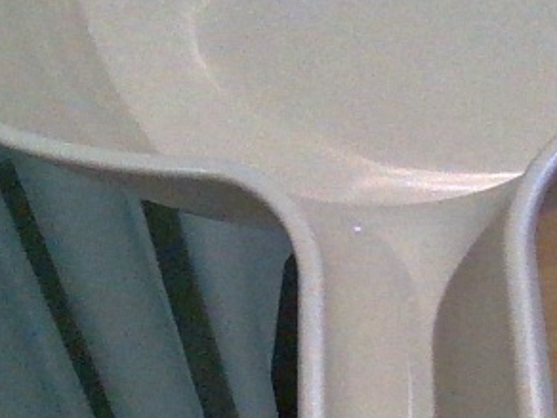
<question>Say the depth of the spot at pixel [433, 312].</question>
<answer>0.102 m</answer>
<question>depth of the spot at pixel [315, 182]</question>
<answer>0.172 m</answer>
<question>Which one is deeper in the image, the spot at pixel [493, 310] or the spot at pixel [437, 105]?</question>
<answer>the spot at pixel [437, 105]</answer>
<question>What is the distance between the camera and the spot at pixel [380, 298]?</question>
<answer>0.102 m</answer>
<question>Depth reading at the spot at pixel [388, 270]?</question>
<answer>0.106 m</answer>
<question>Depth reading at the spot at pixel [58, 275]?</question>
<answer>0.811 m</answer>
